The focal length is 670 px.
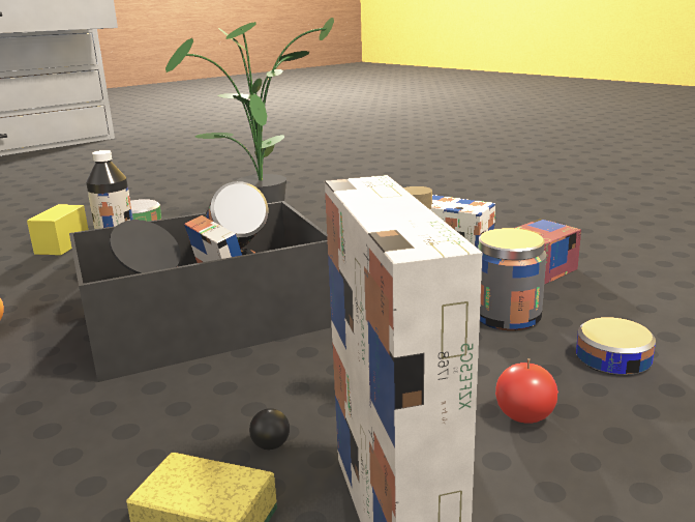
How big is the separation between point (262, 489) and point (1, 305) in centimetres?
55.3

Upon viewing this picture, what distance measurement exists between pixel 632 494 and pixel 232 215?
555 millimetres

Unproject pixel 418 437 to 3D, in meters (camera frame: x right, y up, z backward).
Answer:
(0.043, -0.108, -0.407)

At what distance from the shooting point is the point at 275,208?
100.6 cm

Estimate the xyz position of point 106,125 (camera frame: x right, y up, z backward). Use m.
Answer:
(-0.763, 0.427, -2.144)

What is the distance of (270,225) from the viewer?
1011mm

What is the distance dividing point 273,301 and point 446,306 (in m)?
0.479

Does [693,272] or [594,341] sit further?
[693,272]

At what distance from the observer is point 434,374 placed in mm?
394

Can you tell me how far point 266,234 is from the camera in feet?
3.324

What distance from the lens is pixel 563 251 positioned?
99.1 centimetres

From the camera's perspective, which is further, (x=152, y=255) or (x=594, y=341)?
(x=152, y=255)

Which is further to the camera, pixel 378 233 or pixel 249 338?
pixel 249 338

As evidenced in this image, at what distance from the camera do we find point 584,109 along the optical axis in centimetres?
244.6

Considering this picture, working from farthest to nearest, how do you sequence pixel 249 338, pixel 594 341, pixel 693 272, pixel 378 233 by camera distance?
pixel 693 272, pixel 249 338, pixel 594 341, pixel 378 233

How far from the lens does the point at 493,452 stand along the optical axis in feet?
2.059

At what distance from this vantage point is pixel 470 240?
110.7 cm

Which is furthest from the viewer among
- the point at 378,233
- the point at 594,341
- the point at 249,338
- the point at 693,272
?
the point at 693,272

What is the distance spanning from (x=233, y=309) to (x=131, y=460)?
227 mm

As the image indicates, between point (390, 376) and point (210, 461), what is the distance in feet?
0.819

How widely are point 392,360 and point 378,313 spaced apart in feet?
0.112

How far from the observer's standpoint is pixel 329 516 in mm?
559

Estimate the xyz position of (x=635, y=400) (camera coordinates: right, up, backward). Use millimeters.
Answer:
(304, -147, -696)
